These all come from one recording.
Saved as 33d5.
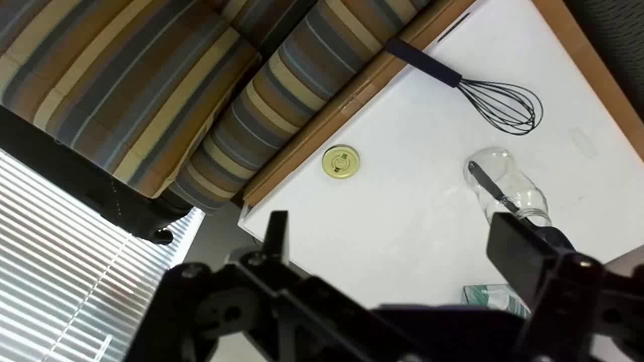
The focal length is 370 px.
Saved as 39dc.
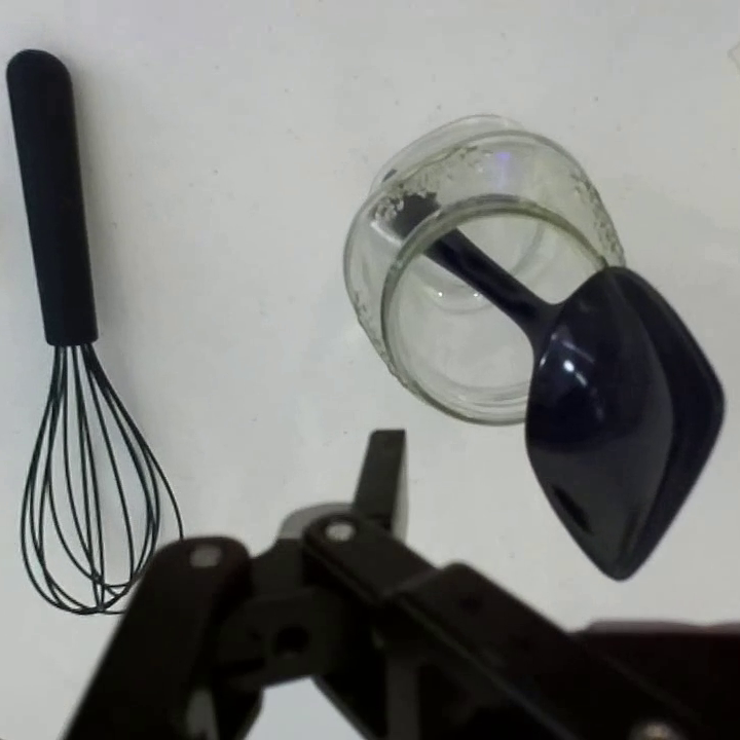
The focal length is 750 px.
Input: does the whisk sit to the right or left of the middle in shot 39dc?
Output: Left.
